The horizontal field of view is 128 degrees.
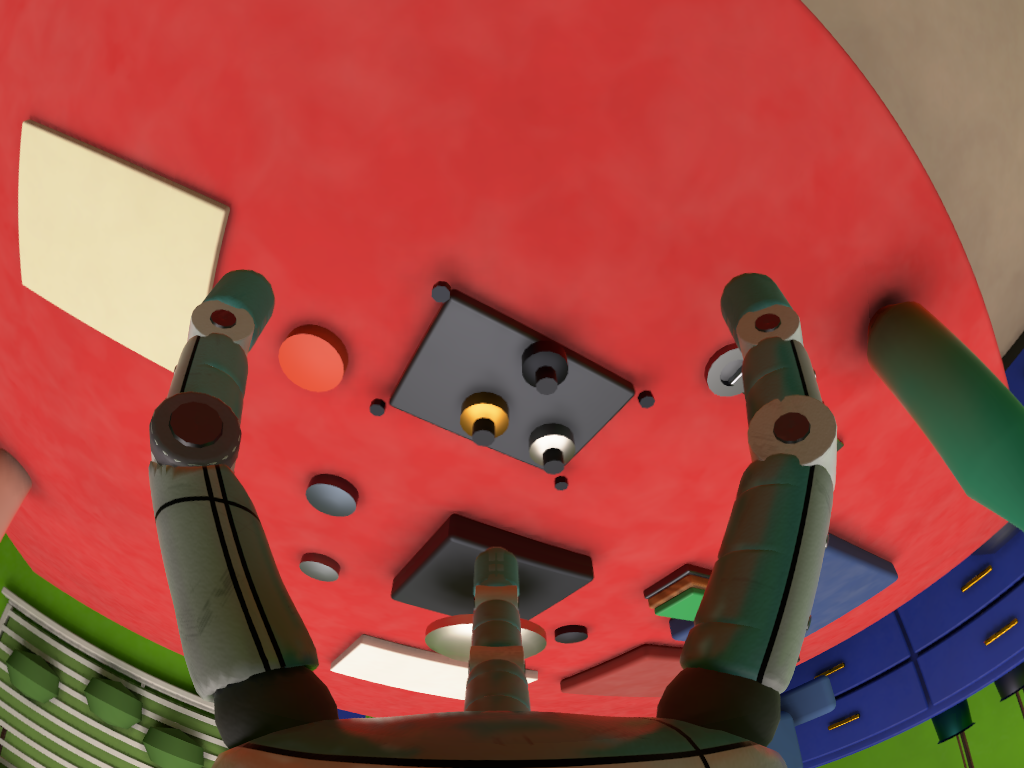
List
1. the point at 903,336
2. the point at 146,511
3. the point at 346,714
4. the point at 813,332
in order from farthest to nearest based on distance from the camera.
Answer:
the point at 346,714 → the point at 146,511 → the point at 813,332 → the point at 903,336

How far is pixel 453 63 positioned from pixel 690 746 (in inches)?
9.18

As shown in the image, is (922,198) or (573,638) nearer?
(922,198)

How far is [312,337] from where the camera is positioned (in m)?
0.251

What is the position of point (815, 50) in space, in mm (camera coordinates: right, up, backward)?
(156, 171, -154)

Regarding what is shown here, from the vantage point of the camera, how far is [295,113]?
0.182 m

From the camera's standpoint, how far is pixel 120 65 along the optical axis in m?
0.145

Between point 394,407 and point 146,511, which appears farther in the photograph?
point 146,511

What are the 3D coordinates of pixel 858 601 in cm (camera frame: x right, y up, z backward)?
(53.5, -33.6, -50.8)

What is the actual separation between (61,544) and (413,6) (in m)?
0.982

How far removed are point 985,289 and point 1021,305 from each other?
1.249 feet

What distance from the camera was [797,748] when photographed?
3.407ft

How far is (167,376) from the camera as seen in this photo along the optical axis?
0.921 ft

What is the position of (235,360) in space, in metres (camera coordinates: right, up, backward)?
(-0.050, 0.004, -0.073)

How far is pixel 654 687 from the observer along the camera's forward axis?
2.278ft

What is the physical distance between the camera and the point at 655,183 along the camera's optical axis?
0.684 feet

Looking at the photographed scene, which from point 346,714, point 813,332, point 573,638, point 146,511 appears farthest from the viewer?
point 346,714

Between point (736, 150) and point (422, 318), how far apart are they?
0.196m

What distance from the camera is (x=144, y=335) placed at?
0.248 meters

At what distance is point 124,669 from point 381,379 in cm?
246.5

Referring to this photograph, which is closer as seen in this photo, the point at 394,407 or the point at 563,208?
the point at 563,208

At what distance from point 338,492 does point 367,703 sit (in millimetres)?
928

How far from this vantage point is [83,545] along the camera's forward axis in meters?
0.494
